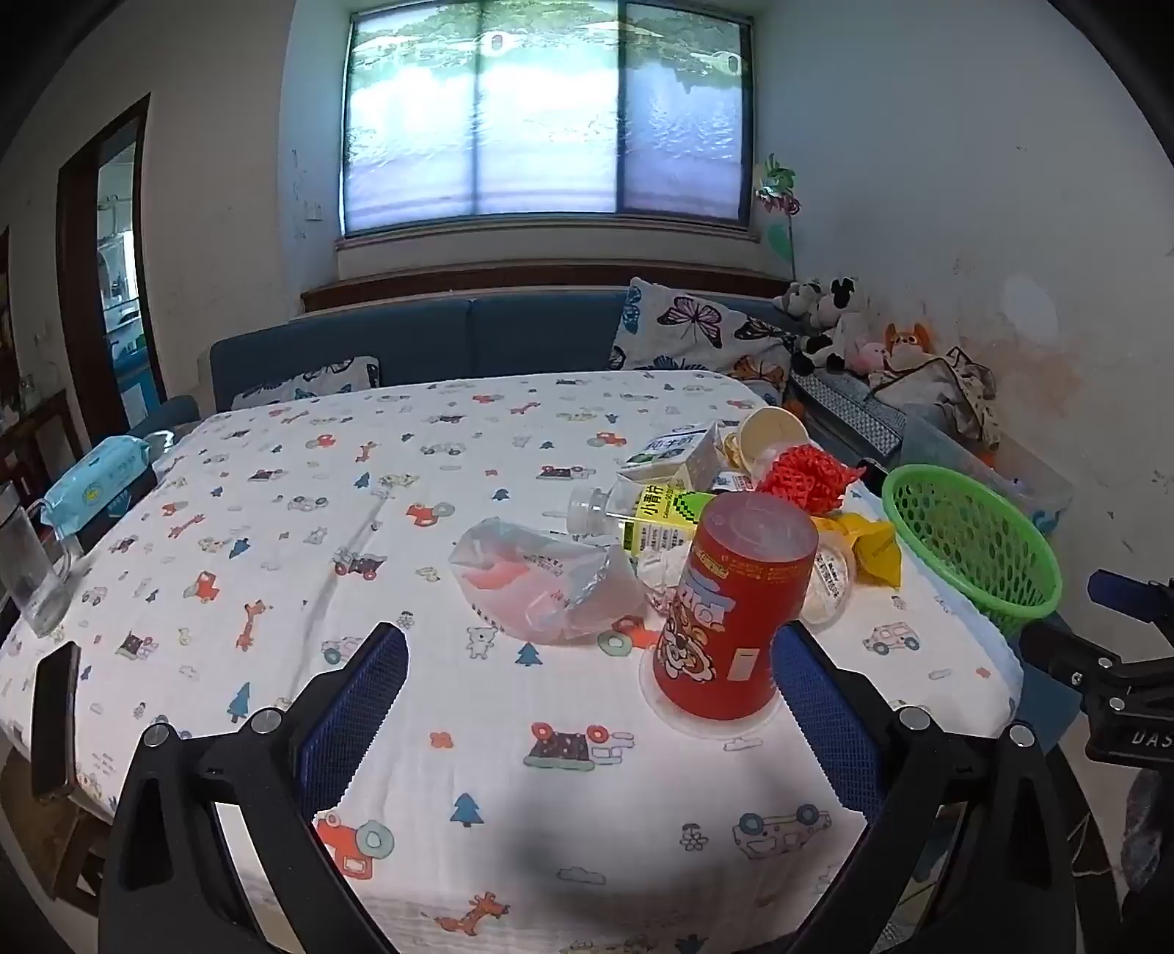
How wide is the pink plastic bag from the gripper's point of view? Reply in plain English.

The pink plastic bag: about 6.7 centimetres.

please estimate depth for the pink plastic bag
Reply in plain English.

Its depth is about 27.7 centimetres.

I'd like the distance from the camera to the yellow packet. Reply in plain English.

28.3 centimetres or so.

What's the z-distance of the green perforated bin from the camera? Reply in plain English.

45.6 centimetres from the camera.

